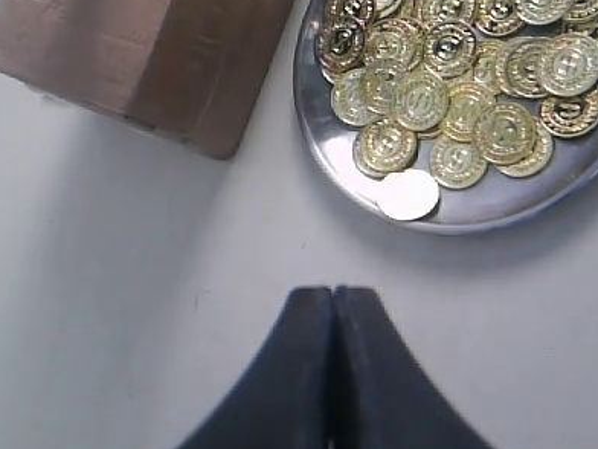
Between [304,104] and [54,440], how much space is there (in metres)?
0.28

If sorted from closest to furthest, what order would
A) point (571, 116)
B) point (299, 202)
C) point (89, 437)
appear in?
point (571, 116)
point (299, 202)
point (89, 437)

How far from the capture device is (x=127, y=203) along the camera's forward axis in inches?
20.30

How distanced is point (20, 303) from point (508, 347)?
34.4 cm

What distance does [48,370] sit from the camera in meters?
0.53

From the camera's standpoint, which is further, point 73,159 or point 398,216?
point 73,159

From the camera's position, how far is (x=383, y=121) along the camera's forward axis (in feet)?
1.39

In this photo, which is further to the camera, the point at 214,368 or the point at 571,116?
the point at 214,368

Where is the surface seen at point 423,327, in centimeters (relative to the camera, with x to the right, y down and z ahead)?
(6.7, 5.5, 40.9)

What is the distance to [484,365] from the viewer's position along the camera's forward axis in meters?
0.39

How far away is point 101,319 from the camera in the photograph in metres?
0.52

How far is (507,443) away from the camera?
383 millimetres

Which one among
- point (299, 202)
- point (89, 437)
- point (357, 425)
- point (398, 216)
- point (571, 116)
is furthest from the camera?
point (89, 437)

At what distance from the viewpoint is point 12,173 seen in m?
0.57

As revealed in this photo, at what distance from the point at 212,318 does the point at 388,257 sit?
12.1 cm

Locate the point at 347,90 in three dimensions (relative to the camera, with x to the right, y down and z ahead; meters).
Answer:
(0.028, -0.079, 0.436)

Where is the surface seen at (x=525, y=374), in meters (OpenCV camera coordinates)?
(0.113, 0.074, 0.382)

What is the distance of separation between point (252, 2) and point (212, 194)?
0.410 ft

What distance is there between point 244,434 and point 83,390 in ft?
1.52

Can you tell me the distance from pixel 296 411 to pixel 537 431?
0.33 meters

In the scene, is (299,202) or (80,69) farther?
(299,202)

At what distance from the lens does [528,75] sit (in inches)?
15.31

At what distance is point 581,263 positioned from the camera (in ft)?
1.22
